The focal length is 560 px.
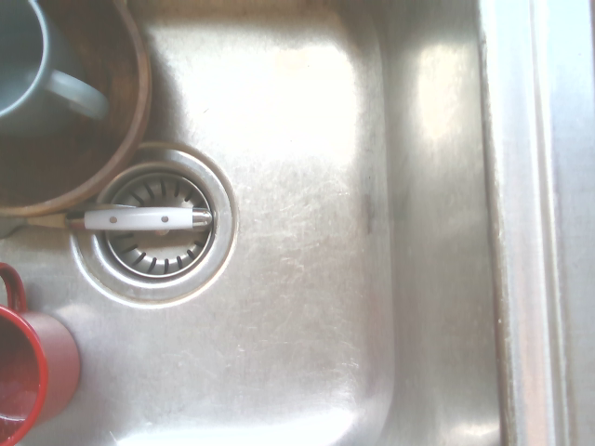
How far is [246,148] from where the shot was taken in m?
0.426

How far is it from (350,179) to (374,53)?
9.4 cm

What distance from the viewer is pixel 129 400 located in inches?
16.24

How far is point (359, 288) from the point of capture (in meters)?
0.419

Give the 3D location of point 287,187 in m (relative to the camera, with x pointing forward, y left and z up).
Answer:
(0.424, 0.008, 0.023)

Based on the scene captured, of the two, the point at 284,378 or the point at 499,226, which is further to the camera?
the point at 284,378

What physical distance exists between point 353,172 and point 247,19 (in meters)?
0.142

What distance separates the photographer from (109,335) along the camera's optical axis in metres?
0.416

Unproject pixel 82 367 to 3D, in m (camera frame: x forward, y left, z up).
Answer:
(0.414, 0.157, -0.109)

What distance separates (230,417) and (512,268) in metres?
0.271

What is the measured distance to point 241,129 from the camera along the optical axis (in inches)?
16.81

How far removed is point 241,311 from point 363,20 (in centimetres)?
23.4

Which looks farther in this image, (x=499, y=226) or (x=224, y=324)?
(x=224, y=324)

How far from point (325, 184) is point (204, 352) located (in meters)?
0.154

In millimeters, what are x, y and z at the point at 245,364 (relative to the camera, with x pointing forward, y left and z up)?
(415, 39, -108)

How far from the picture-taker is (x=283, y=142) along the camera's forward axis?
42.6 centimetres

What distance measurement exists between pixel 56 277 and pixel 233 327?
0.135 meters

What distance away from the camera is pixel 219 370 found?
0.414 metres

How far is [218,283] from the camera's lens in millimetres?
419

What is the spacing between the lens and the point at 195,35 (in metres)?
0.430

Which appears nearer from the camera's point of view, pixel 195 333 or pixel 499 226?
pixel 499 226
